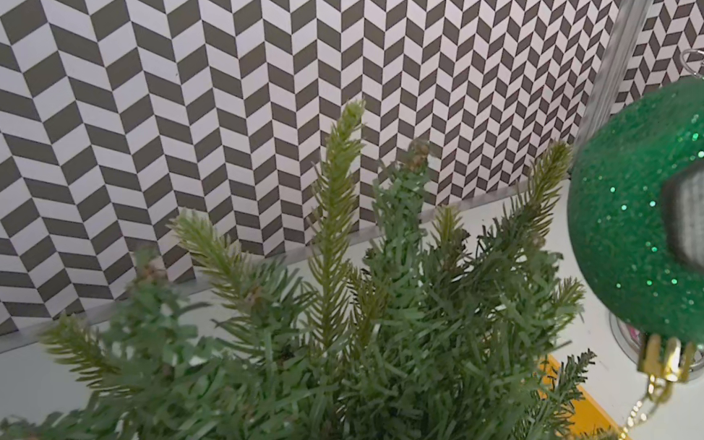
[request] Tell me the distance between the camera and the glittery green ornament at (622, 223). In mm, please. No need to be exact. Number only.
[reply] 84
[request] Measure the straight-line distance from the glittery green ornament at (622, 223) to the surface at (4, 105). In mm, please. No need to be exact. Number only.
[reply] 493
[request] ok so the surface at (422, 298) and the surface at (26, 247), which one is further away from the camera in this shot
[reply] surface at (26, 247)
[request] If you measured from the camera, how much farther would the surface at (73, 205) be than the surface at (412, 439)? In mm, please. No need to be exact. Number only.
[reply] 394
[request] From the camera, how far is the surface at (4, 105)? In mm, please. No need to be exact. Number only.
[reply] 465
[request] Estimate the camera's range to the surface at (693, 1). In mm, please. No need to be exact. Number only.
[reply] 556
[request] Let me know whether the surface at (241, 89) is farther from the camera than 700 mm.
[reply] No
